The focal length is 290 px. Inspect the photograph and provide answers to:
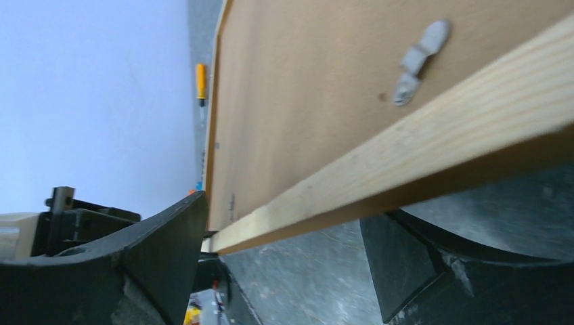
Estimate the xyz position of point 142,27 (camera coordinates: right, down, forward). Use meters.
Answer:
(-0.381, -0.362, 0.772)

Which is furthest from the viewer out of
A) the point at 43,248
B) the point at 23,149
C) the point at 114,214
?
the point at 23,149

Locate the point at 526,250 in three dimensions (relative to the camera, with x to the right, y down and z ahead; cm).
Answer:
(10.0, 3.6, 12.0)

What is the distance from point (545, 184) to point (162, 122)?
86.1 centimetres

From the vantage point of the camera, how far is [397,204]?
0.301ft

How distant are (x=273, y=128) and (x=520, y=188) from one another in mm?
156

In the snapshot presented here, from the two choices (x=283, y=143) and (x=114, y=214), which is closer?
(x=283, y=143)

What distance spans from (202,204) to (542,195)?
142 millimetres

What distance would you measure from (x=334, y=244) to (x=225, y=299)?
0.43 m

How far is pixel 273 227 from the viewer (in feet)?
0.48

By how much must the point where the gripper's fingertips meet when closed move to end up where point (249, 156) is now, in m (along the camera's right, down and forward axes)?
(-0.032, -0.024, 0.121)

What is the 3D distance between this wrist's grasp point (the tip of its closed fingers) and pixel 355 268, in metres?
0.11

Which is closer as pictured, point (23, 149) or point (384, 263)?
point (384, 263)

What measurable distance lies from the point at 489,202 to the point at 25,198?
95.2 centimetres

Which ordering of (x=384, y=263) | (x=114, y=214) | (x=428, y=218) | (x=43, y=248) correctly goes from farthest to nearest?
1. (x=114, y=214)
2. (x=43, y=248)
3. (x=428, y=218)
4. (x=384, y=263)

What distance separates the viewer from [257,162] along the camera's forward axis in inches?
9.79

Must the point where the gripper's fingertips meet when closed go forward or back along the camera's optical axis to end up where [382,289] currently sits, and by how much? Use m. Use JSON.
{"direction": "back", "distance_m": 0.038}

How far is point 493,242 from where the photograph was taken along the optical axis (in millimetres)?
131

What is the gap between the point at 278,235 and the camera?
0.513 ft

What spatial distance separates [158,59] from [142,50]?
45 millimetres

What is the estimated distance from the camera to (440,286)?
0.07 m

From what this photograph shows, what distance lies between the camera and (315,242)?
27.2 cm

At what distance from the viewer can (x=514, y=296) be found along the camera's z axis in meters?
0.05

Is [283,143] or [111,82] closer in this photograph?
[283,143]

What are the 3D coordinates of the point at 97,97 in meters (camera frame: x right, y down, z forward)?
(-0.490, -0.171, 0.755)

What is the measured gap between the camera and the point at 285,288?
341 millimetres

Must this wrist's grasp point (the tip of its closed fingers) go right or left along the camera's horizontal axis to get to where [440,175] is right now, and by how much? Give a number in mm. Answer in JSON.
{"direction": "right", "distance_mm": 39}
